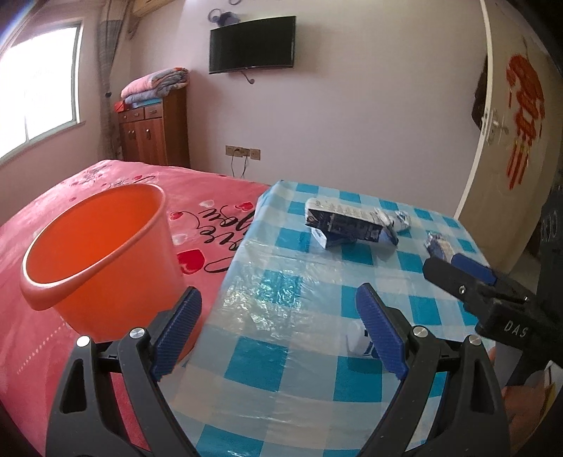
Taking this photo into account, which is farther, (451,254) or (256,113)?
(256,113)

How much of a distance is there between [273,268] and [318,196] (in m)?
0.271

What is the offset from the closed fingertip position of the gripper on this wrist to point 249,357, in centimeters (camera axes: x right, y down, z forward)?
(-3.0, 10.1, 6.8)

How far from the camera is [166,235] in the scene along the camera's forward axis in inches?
8.34

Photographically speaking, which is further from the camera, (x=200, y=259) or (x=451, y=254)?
(x=200, y=259)

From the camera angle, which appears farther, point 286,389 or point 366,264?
point 366,264

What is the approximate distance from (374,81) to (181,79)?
1.592 metres

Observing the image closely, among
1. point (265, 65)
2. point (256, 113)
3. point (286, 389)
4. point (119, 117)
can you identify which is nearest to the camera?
point (286, 389)

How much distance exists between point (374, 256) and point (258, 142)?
152.9cm

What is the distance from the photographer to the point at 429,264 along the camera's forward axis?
0.409ft

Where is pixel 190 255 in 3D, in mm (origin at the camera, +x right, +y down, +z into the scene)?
(-211, 63, 488)

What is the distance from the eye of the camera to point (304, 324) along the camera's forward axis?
23.9cm

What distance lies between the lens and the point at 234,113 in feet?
5.185

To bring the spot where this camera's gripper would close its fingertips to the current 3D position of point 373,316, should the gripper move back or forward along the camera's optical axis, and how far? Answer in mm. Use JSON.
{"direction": "back", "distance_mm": 41}

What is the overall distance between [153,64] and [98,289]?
261.0 centimetres

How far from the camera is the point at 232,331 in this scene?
223mm

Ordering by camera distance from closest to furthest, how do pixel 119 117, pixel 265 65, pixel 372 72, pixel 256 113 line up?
pixel 372 72
pixel 265 65
pixel 256 113
pixel 119 117

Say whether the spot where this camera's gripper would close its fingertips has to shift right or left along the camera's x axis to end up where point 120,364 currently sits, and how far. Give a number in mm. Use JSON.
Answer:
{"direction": "left", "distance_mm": 54}

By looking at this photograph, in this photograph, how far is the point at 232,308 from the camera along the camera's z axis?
0.816 feet

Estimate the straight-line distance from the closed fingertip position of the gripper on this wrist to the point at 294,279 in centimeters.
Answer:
17.4

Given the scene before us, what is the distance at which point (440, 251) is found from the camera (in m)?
0.332

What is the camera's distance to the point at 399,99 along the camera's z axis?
1.062 meters

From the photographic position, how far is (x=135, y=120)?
1.625 meters

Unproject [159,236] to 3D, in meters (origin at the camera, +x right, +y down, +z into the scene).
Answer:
(-0.116, 0.007, 0.188)

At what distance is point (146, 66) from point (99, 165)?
1.445 m

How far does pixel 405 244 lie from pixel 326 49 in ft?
4.633

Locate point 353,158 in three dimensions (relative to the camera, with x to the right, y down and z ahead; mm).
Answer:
(538, -506, 1425)
